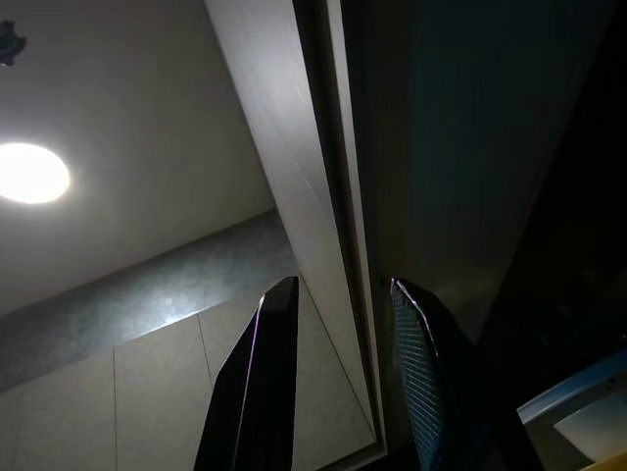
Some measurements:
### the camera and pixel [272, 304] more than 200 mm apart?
No

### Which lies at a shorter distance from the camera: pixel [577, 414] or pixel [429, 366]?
Pixel [429, 366]

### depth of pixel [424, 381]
78 mm

